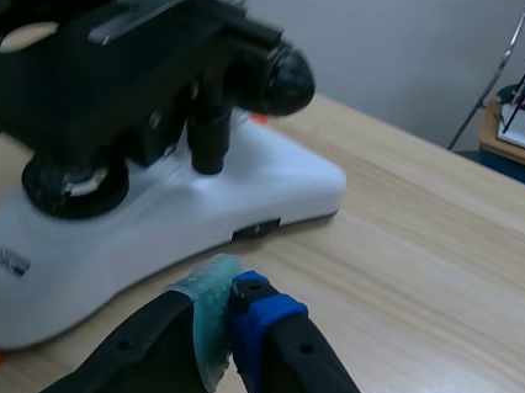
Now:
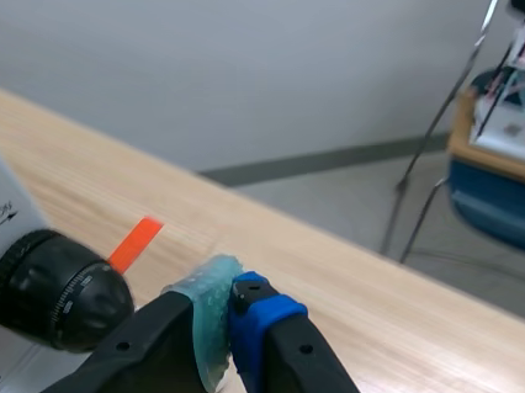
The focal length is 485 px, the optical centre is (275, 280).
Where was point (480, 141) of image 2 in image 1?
[506, 135]
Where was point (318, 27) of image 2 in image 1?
[362, 35]
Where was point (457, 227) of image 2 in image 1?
hidden
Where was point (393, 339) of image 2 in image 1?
[468, 204]
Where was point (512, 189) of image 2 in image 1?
out of view
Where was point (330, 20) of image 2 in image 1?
[374, 29]
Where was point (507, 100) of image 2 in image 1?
out of view
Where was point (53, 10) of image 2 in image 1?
out of view
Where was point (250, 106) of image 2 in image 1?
hidden
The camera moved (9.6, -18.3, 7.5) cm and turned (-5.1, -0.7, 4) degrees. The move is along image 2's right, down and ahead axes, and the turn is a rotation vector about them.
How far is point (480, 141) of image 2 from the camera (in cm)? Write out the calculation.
Same point in image 1: (506, 135)
Lens distortion: small
With the camera's turn undone = (506, 135) rotated by (5.1, 0.7, -4) degrees = (508, 69)
Shift in y = 69 - 141 = -72 px
Pixels from centre = 69 - 280 = -211 px
Depth = (focal length * move down - pixels from centre * move ahead) / shift = (485 * (-18.3) - (-211) * 7.5) / (-72) = (-8875.5 - (-1582.5)) / (-72) = -7293 / (-72) = 101.3 cm
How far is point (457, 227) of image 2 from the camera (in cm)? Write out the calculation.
Same point in image 1: hidden, so can't triangulate
Depth ~ 152.9 cm
